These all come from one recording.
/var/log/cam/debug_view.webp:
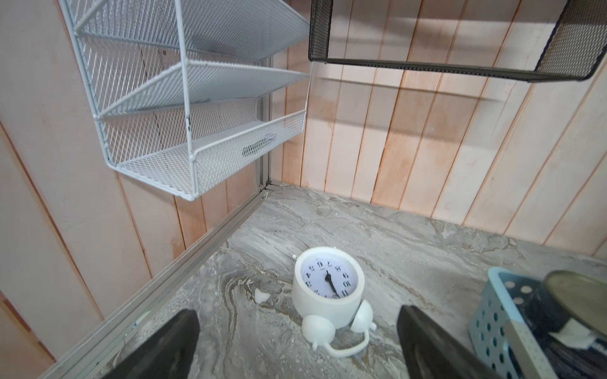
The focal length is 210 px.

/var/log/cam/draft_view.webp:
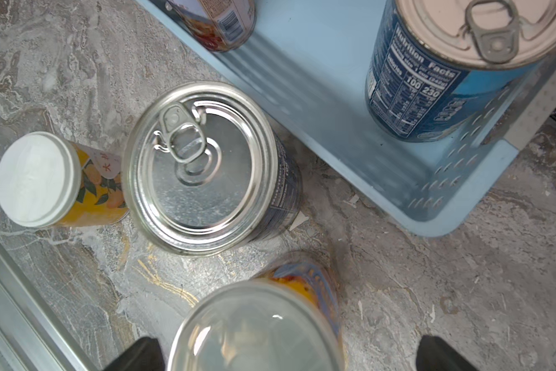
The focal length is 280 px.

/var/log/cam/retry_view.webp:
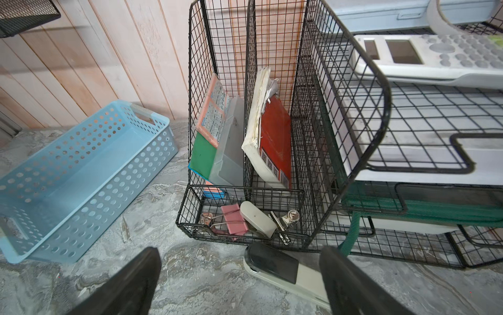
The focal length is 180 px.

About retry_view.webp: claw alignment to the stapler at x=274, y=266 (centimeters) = right by 4, down by 12
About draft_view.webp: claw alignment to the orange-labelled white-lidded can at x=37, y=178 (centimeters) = left by 19, up by 0
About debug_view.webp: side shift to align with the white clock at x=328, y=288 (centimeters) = right by 4
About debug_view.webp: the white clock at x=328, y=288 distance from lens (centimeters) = 26
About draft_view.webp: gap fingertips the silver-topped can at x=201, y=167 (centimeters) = 10
